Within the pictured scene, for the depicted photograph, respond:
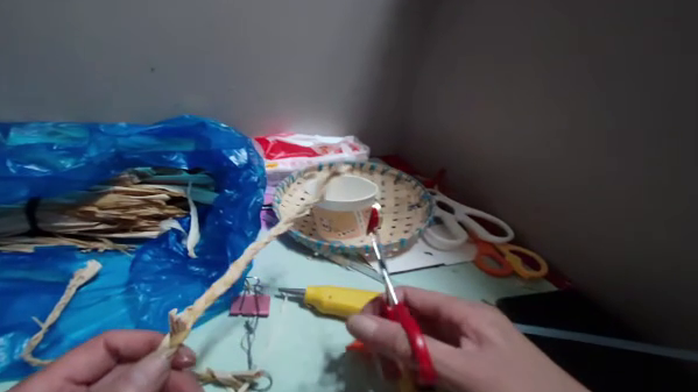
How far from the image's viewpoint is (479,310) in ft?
0.709

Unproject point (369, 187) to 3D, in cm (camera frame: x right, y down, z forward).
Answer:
(1.9, -1.3, 38.6)

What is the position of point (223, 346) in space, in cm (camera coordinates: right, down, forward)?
(-9.6, 15.4, 27.5)

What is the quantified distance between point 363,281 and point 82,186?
309 mm

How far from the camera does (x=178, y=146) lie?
14.20 inches

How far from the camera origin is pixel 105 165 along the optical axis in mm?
325

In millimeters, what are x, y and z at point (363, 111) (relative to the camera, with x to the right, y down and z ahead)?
(21, -177, 582)

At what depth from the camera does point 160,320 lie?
0.880ft

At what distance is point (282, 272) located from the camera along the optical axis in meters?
0.361

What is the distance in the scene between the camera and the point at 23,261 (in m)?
0.306

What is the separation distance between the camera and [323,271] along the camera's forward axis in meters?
0.371

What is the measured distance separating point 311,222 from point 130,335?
28.5 centimetres

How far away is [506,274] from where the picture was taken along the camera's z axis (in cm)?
39.2

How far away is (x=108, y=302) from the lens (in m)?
0.287

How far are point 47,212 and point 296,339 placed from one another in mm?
298
